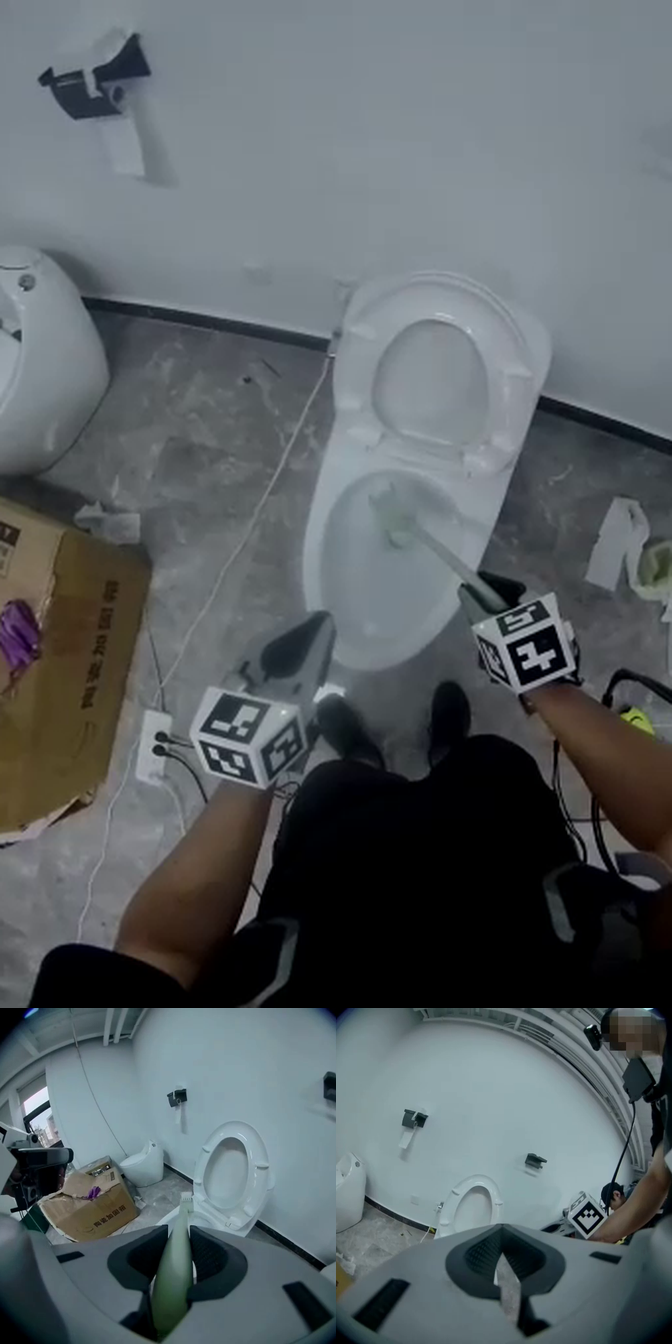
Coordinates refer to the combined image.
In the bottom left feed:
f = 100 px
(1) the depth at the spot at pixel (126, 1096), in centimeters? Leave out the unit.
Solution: 142.8
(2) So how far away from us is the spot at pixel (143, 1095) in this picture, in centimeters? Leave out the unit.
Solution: 146.1
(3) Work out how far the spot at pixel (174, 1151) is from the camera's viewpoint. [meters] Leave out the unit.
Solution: 1.422
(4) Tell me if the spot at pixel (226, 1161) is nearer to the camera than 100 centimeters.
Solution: yes
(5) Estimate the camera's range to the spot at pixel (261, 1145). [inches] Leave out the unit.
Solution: 9.3
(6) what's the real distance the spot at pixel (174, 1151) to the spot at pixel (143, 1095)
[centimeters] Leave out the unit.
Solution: 116.9
